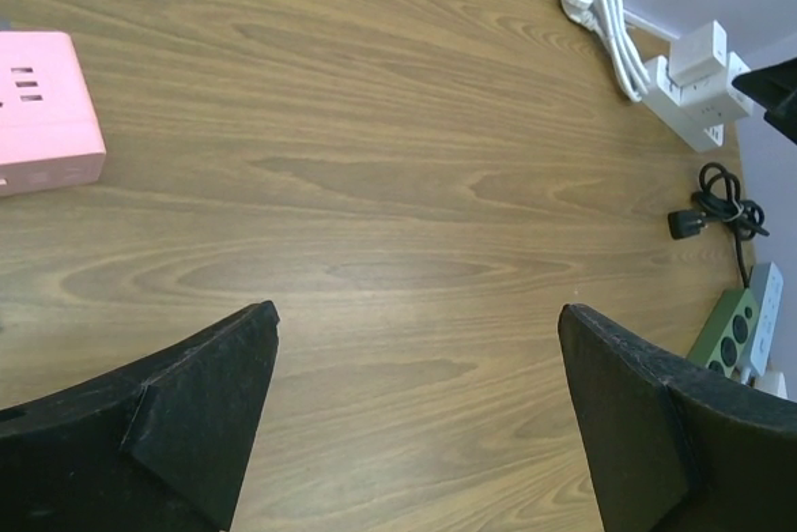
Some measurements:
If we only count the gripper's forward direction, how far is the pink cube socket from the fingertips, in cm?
~10.6 cm.
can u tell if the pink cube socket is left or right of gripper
Left.
